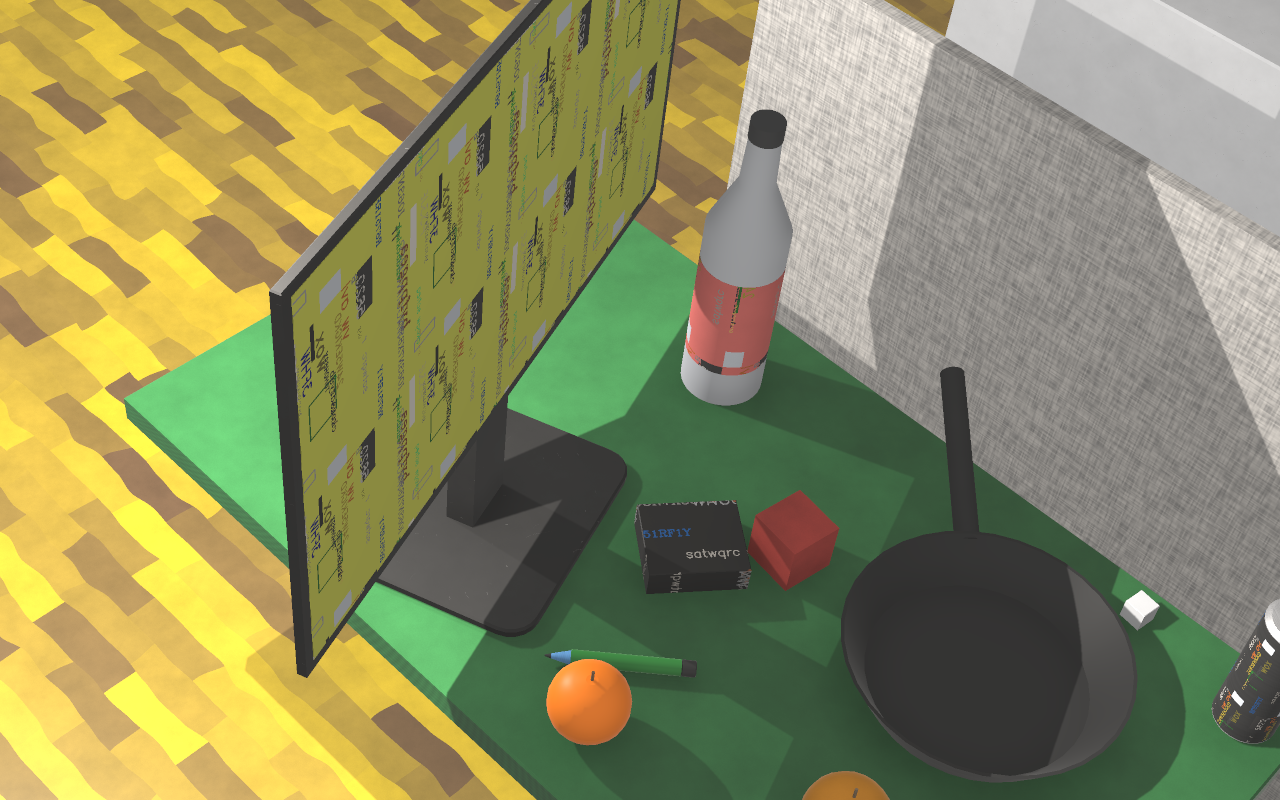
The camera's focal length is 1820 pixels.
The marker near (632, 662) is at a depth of 1.45m.
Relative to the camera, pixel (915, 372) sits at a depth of 2.18m.
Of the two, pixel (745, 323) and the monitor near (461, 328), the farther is pixel (745, 323).
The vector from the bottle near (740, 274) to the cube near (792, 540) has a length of 0.23m.
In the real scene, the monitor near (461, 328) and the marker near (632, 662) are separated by 0.33m, point to point.
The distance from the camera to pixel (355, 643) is 2.52m.
